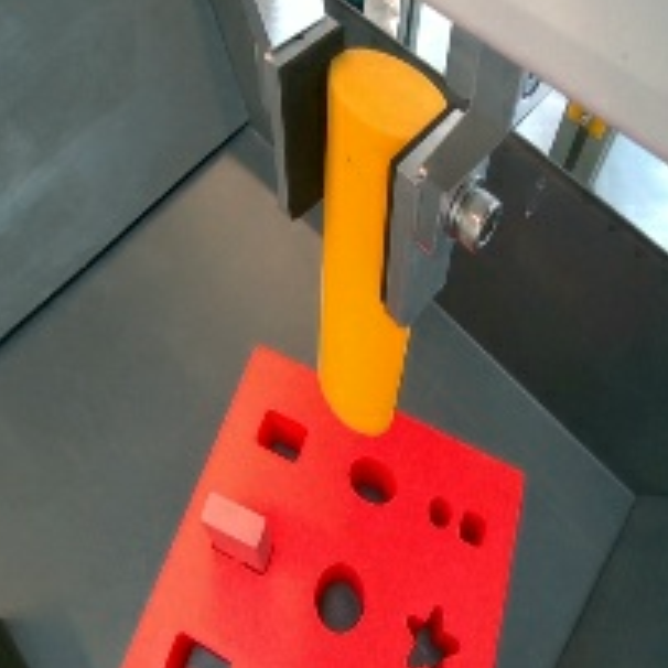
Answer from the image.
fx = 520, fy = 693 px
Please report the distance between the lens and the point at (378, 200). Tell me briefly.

The depth of the point at (378, 200) is 136 millimetres.

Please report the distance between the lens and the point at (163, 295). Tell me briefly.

The depth of the point at (163, 295) is 513 millimetres.

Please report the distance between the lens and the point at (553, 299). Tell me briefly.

The depth of the point at (553, 299) is 429 millimetres.

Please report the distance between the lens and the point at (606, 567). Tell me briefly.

The depth of the point at (606, 567) is 412 millimetres.

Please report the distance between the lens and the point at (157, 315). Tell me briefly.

The depth of the point at (157, 315) is 504 millimetres.

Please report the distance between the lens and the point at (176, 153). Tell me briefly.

The depth of the point at (176, 153) is 563 millimetres.

